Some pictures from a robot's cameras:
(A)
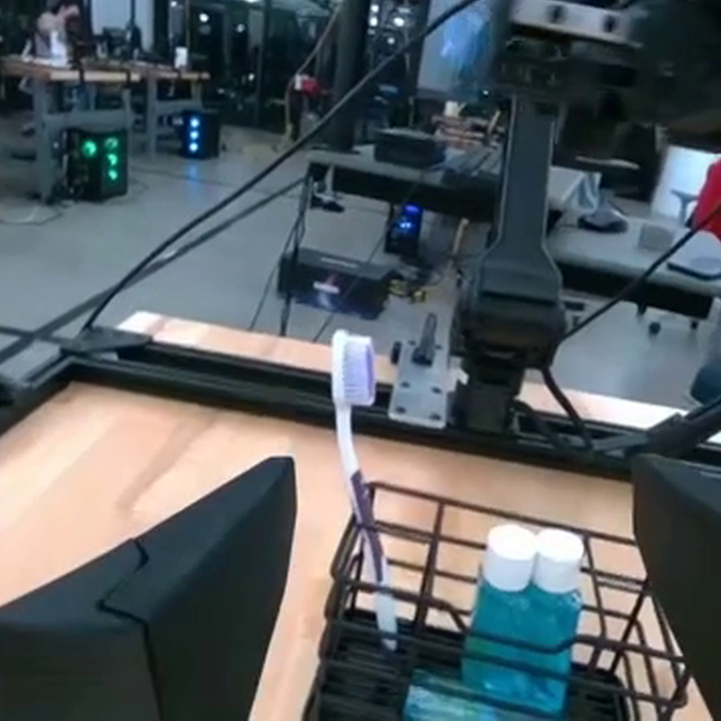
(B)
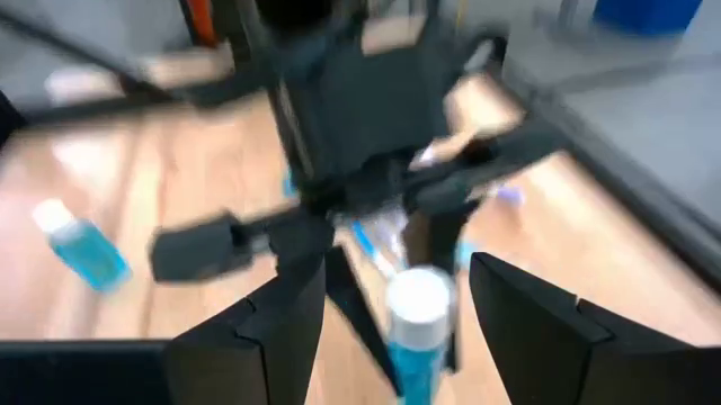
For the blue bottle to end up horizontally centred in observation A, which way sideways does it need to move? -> left
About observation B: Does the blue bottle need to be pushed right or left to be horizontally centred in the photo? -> right
